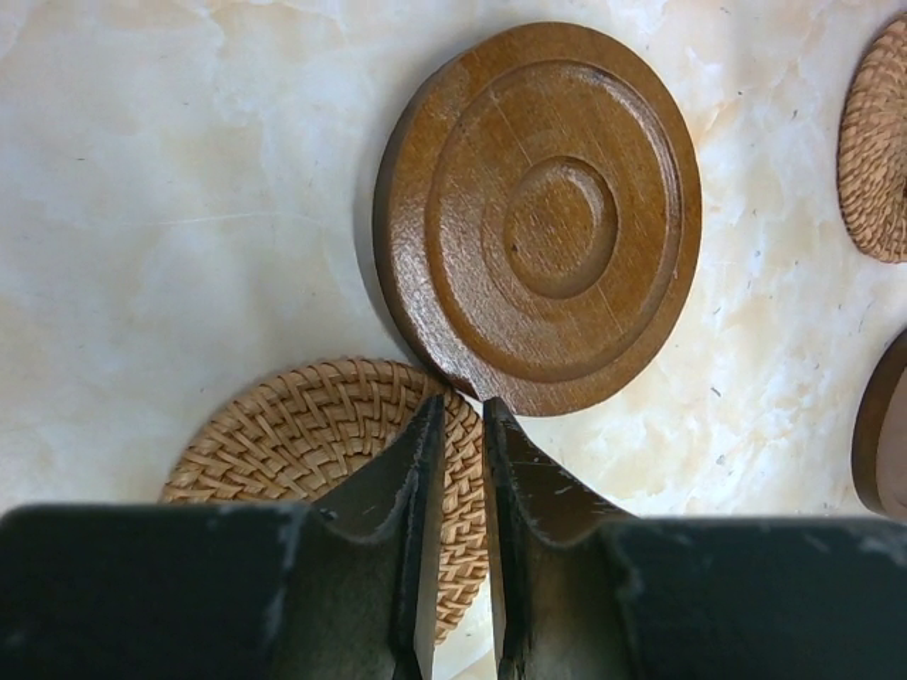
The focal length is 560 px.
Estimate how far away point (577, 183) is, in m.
0.16
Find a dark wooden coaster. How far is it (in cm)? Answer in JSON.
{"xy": [880, 431], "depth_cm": 26.0}
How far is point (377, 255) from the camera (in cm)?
14.1
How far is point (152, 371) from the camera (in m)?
0.12
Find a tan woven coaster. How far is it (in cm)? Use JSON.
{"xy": [873, 123], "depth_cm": 22.5}
